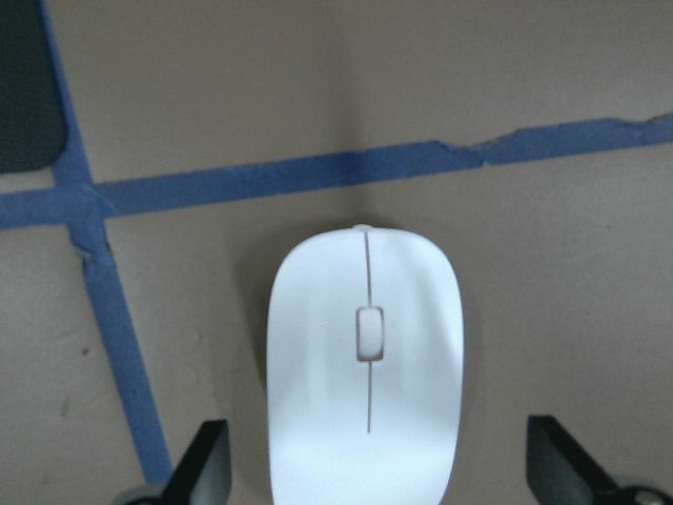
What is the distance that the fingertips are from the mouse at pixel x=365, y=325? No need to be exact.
around 2 inches
